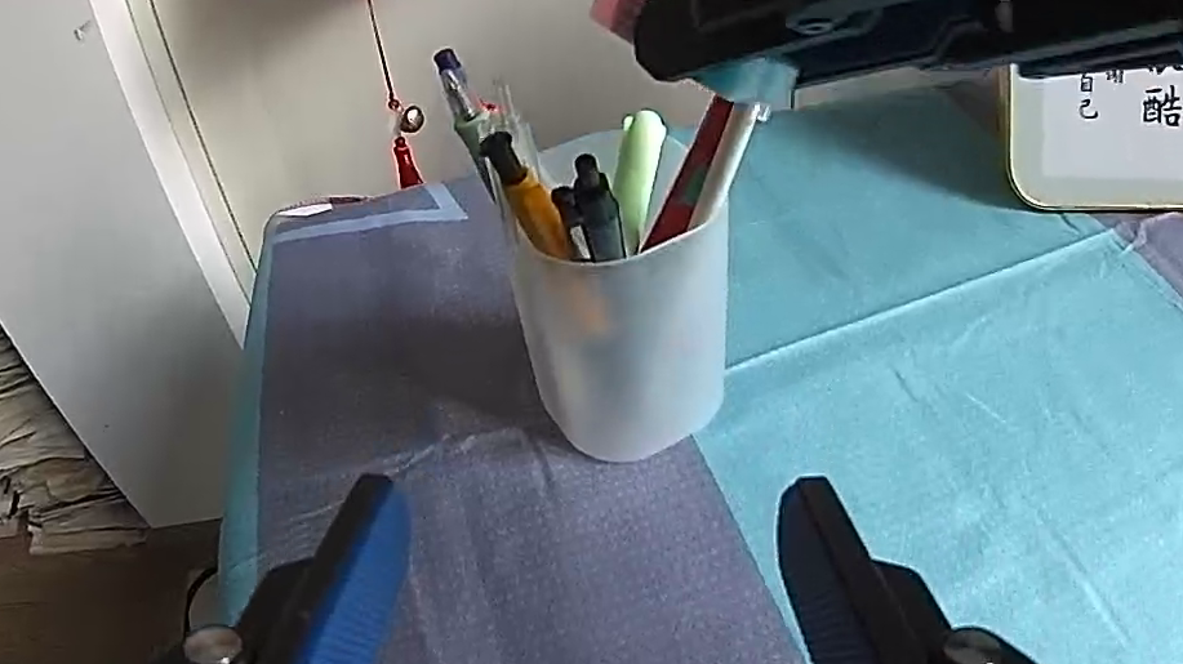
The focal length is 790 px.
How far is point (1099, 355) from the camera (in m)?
0.291
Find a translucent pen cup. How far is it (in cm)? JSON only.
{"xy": [625, 338], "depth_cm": 24.6}
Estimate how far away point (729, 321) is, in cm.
33.2
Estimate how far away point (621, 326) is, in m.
0.243
